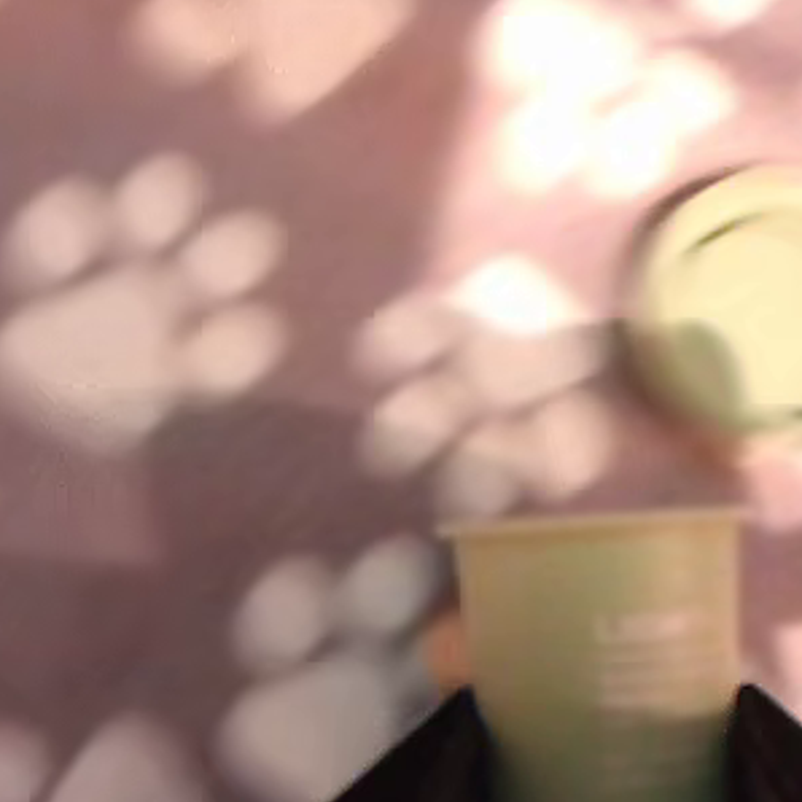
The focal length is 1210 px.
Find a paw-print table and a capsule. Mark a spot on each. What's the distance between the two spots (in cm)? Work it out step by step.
Paw-print table: at (90, 68), depth: about 14.3 cm
Capsule: at (604, 703), depth: about 11.1 cm
Offset across the image: about 9.0 cm
Depth offset = 14.3 - 11.1 = 3.2 cm
Total distance = sqrt(offset across the image^2 + depth offset^2) = sqrt(9.0^2 + 3.2^2) = 9.6 cm
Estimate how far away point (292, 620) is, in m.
0.138
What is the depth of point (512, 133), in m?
0.154
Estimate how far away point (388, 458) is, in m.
0.145
